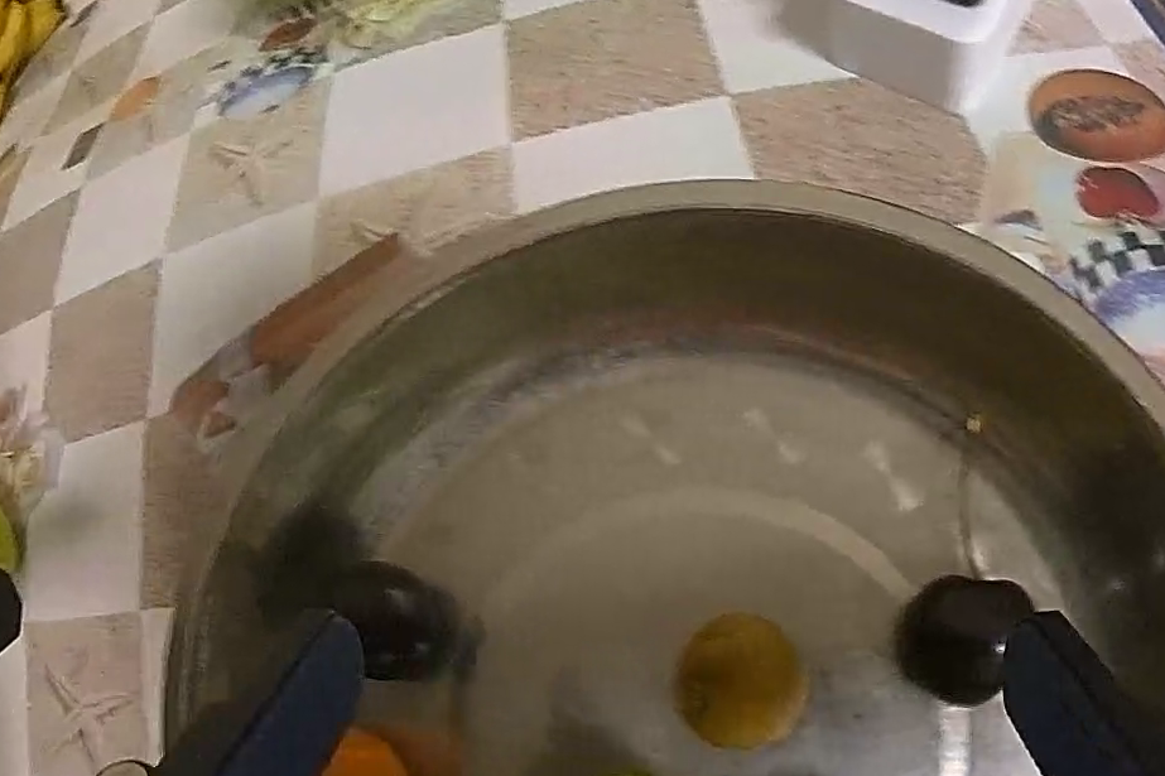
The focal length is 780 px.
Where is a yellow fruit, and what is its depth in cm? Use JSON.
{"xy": [741, 680], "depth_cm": 13.6}
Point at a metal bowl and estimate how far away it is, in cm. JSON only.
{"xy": [555, 251], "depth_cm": 16.8}
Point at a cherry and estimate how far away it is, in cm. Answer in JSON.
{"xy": [953, 639], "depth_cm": 13.8}
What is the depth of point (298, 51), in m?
0.259
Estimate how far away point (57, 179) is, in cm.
26.4
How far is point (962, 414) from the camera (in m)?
0.166
